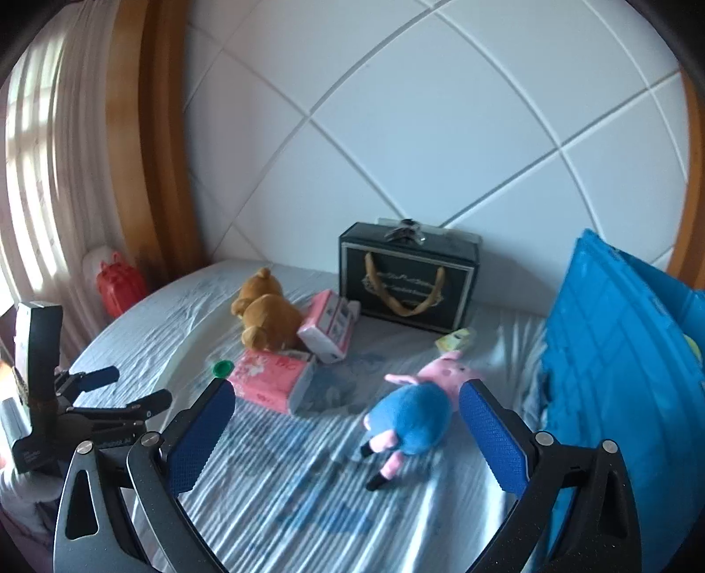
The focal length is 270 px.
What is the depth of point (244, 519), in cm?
24.1
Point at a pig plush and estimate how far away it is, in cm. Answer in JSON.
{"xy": [407, 422], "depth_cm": 30.0}
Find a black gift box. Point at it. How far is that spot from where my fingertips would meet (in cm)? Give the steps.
Where the fingertips would meet: pixel (349, 375), depth ≈ 12.9 cm
Black gift box: pixel (410, 273), depth ≈ 49.5 cm
Forward = object depth - fingertip depth = 49.5 - 12.9 = 36.6 cm
Right of the fingertips ≈ 11.6 cm
Down from the fingertips ≈ -8.6 cm
Straight-line distance = √(forward² + right² + down²) = √(36.6² + 11.6² + (-8.6)²) = 39.3 cm
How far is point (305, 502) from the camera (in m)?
0.272
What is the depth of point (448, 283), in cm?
47.3
